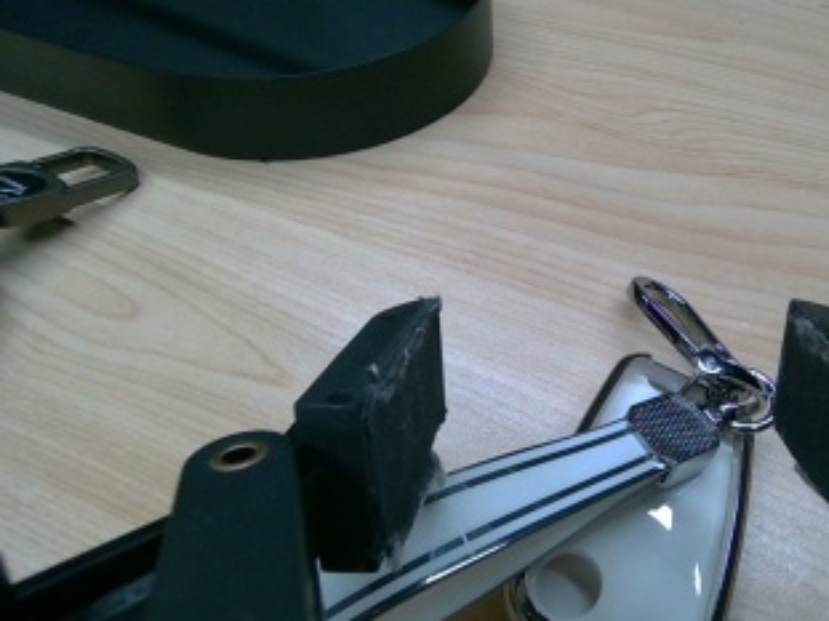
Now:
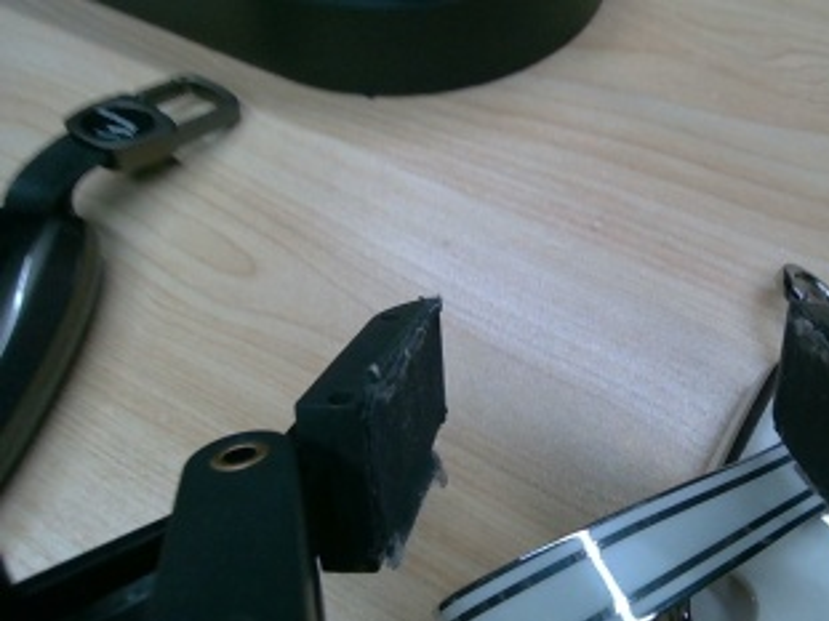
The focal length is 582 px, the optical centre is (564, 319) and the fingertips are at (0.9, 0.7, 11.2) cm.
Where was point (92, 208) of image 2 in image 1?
out of view
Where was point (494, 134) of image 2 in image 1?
[379, 187]
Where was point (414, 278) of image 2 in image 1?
[293, 312]
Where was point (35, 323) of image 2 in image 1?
out of view
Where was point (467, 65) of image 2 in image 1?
[361, 129]
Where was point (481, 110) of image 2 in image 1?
[368, 168]
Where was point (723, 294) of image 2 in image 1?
[585, 309]
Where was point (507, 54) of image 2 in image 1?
[399, 119]
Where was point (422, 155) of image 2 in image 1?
[310, 208]
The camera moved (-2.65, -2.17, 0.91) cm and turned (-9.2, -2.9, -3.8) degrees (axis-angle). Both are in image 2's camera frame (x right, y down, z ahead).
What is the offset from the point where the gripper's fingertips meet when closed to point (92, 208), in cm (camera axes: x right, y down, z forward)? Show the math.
Match in image 1: out of view, so can't triangulate
Depth by eye ≈ 15.6 cm
Right of the camera ≈ -12.8 cm
Down from the camera ≈ -3.0 cm
From the fingertips = (right, down, depth) - fingertips = (-12.8, -3.0, 15.6) - (0.9, 0.7, 11.2) = (-13.7, -3.7, 4.4) cm
Between the fingers? no
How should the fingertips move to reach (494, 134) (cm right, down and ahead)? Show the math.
Match in image 1: (379, 187)
Lens distortion: small
Corrected for the turn = (379, 187) rotated by (9.2, 2.9, 3.8) degrees = (415, 75)
Parallax in x = 415 - 494 = -79 px
Pixels from centre = 415 - 564 = -149 px
Depth = (focal length × move right - pixels from centre × move ahead) / parallax = (582 × (-2.65) - (-149) × 0.91) / (-79) = (-1542.3 - (-135.59)) / (-79) = -1406.71 / (-79) = 17.8 cm
Right of the camera = (x - centre x) × depth / focal length = (494 - 564) × 17.8 / 582 = -2.1 cm
Down from the camera = (y - centre y) × depth / focal length = (134 - 319) × 17.8 / 582 = -5.7 cm
From the fingertips = (right, down, depth) - fingertips = (-2.1, -5.7, 17.8) - (0.9, 0.7, 11.2) = (-3.0, -6.4, 6.6) cm
Between the fingers? no
